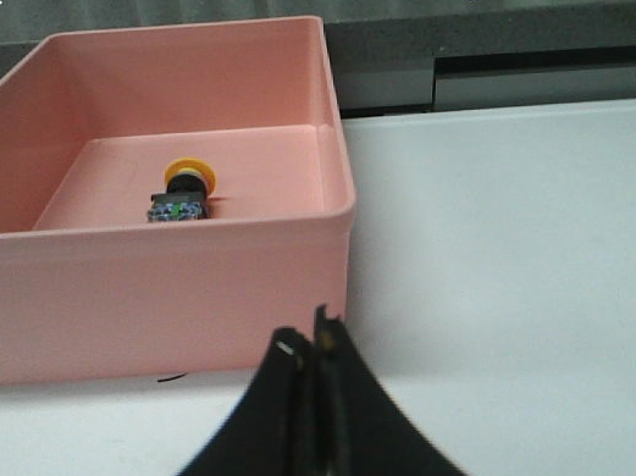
The distance separating the surface at (211,398) and the button at pixel (181,191) is roughly 16.8 centimeters.
The surface at (610,444) and the pink bin at pixel (133,283) are 23.1 centimeters apart.
The camera's distance to the pink bin at pixel (133,283) comes out to 28.3 centimeters.
From the viewpoint of this photo, the button at pixel (181,191) is 42.7 centimeters away.
The estimated depth of the surface at (411,305) from the camera is 36.5 centimeters.
When the surface at (610,444) and the surface at (568,308) are compared by distance to the camera, the closer is the surface at (610,444).
